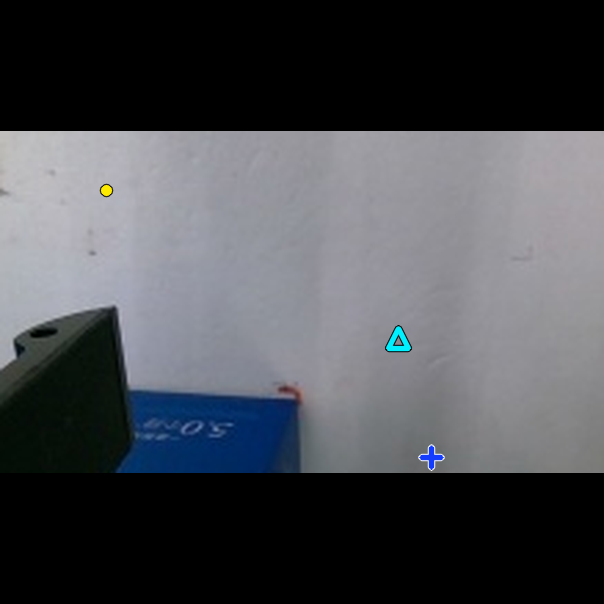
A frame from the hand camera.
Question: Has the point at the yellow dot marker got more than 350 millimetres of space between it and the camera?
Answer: No

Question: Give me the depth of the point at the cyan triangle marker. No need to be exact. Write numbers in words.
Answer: Two hundred twenty-five millimetres

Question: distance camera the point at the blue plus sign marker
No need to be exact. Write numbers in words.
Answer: Two hundred thirty-seven millimetres

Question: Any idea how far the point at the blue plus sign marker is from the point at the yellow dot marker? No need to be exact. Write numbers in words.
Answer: One hundred sixty-two millimetres

